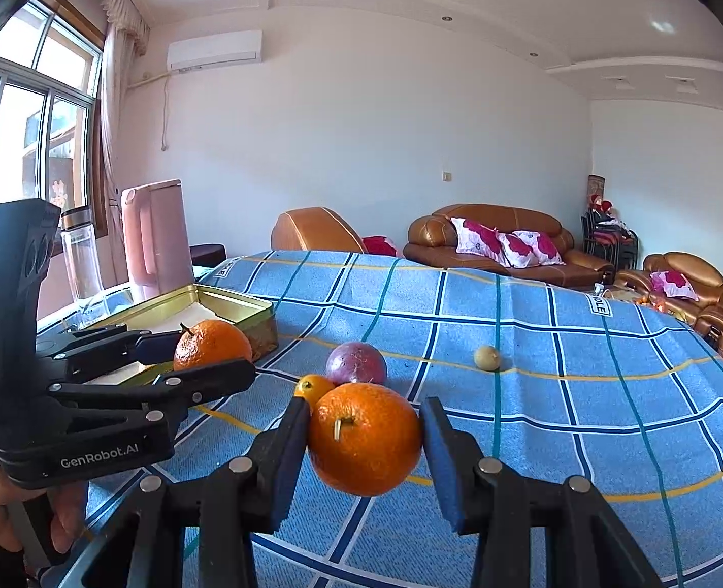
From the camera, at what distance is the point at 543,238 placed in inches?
103.71

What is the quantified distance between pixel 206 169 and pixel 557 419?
2682 millimetres

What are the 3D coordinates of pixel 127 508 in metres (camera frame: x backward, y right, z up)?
(-0.045, -0.056, -0.049)

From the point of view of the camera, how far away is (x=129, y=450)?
0.251 ft

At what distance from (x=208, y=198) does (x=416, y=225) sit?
1812 mm

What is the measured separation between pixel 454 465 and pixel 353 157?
107.73 inches

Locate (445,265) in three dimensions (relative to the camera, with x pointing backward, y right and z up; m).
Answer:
(-2.213, 0.609, 0.217)

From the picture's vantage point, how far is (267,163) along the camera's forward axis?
91.59 inches

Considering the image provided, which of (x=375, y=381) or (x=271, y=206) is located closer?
(x=375, y=381)

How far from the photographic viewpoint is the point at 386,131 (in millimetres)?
2519

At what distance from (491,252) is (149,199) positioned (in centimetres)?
234.2

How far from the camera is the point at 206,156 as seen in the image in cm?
214.4

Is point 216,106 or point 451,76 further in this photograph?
point 451,76

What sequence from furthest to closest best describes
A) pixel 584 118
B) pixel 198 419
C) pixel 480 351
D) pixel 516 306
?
pixel 584 118 → pixel 516 306 → pixel 480 351 → pixel 198 419

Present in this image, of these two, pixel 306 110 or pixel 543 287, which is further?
pixel 306 110

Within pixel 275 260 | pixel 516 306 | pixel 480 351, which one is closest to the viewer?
pixel 480 351

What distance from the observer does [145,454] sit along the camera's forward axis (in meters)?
0.081

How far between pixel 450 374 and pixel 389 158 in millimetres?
2650

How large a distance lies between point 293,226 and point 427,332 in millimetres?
1261

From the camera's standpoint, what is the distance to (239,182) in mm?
2305

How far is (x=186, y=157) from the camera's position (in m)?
2.086

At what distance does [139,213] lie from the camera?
1.276 ft

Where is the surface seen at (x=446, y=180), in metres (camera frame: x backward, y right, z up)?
(-2.815, 0.811, 1.115)
